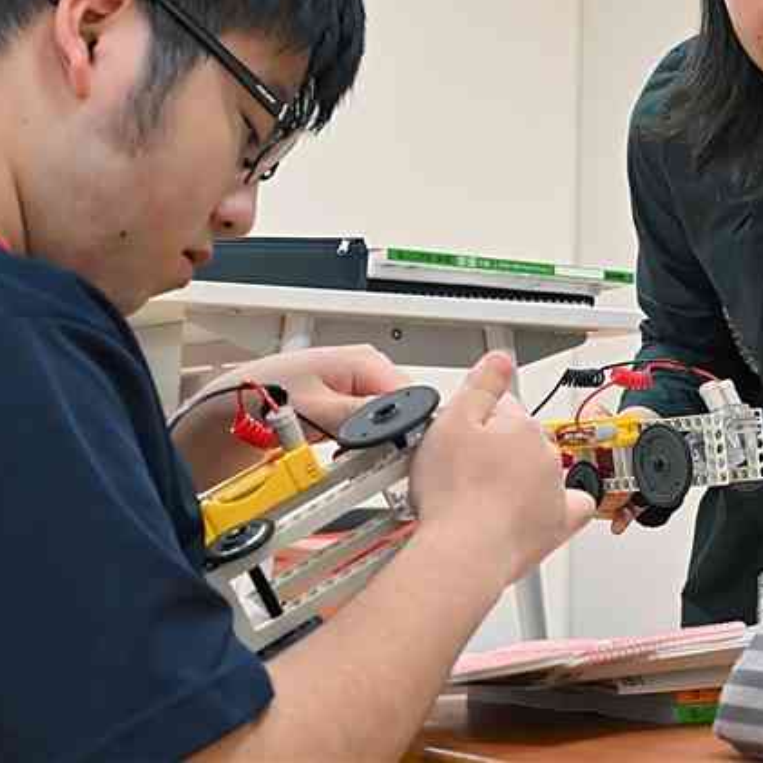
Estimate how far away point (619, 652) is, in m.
1.058
